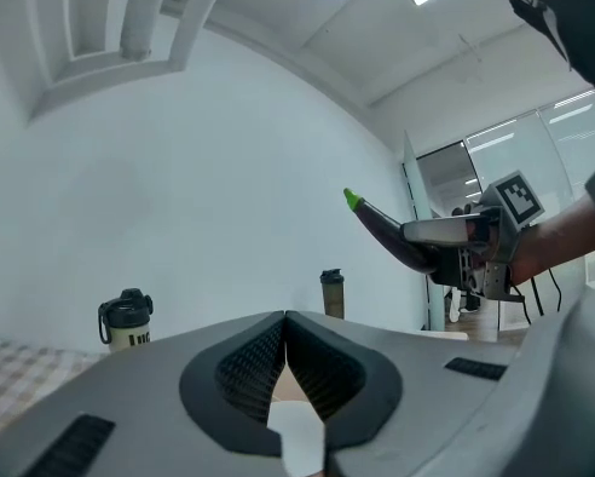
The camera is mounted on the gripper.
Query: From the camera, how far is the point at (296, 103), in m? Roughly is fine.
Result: Roughly 1.11m.
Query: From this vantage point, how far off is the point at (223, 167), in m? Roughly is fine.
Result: Roughly 0.67m.
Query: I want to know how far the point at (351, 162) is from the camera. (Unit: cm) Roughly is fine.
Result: Roughly 145cm.
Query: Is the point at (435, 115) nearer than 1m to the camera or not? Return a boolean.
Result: False
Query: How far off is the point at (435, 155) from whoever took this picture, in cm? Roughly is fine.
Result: Roughly 248cm.
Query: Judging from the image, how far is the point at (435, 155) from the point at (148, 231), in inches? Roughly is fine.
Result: Roughly 147in.
